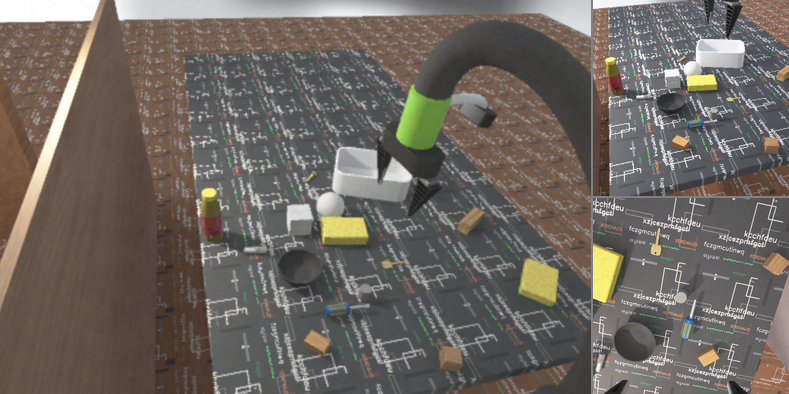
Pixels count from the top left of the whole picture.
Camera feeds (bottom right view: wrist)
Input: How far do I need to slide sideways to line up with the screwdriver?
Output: About 0.6 cm to the right, I think.
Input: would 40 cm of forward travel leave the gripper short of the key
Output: no
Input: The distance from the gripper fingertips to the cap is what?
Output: My estimate: 26.9 cm.
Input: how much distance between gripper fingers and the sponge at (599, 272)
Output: About 32.8 cm.
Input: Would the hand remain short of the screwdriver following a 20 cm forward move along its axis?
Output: yes
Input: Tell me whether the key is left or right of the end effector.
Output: left
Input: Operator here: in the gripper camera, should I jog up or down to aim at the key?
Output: The gripper should go up.
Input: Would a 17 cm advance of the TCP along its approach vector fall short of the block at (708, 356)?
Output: yes
